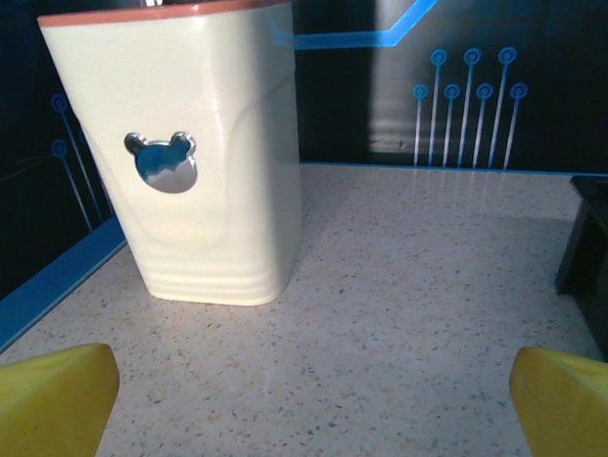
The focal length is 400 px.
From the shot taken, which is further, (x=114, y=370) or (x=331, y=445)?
(x=331, y=445)

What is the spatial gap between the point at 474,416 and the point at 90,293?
300 mm

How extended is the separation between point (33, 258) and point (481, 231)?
43.0 cm

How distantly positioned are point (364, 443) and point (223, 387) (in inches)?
3.53

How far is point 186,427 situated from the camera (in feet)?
0.730

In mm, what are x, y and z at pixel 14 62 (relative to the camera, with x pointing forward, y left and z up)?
(347, 256, 146)

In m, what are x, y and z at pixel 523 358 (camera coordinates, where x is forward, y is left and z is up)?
(0.088, -0.049, -0.029)

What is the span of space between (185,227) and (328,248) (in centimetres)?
13.8

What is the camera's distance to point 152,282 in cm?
31.2

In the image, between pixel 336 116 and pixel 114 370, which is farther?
pixel 336 116

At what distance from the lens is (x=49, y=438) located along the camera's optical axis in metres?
0.072

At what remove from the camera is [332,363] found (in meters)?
0.252

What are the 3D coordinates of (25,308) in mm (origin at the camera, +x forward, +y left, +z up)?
(330, 232, -66)

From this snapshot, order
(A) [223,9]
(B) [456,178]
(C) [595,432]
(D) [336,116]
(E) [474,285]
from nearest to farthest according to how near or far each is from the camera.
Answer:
(C) [595,432], (A) [223,9], (E) [474,285], (B) [456,178], (D) [336,116]

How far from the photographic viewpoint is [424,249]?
0.348 metres

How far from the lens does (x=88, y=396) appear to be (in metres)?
0.084

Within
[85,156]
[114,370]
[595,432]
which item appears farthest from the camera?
[85,156]

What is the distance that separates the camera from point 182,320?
0.297 m

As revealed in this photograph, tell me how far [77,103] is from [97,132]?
0.019 meters

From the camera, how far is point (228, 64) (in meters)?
0.206

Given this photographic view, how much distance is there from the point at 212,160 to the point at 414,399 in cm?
18.2

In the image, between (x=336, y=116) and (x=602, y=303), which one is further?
(x=336, y=116)

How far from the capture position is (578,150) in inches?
18.56
